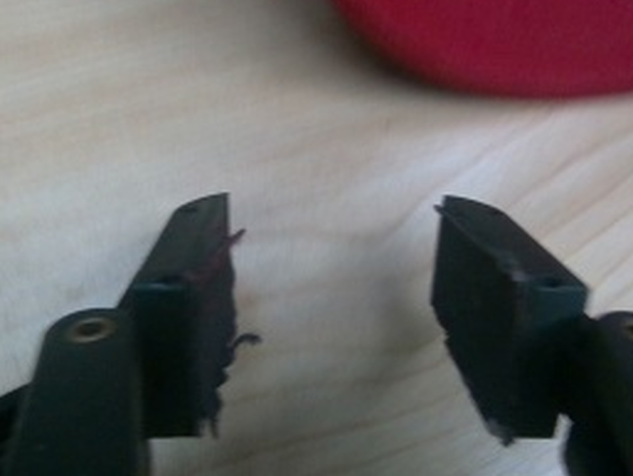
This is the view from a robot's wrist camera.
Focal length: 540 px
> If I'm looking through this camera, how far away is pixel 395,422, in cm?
approximately 11.1 centimeters
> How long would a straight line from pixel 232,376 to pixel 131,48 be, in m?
approximately 0.094 meters
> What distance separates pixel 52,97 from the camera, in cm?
approximately 13.6 centimeters
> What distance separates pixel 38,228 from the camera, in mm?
approximately 122 millimeters
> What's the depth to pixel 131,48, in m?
approximately 0.144 meters
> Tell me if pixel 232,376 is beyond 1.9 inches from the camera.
yes
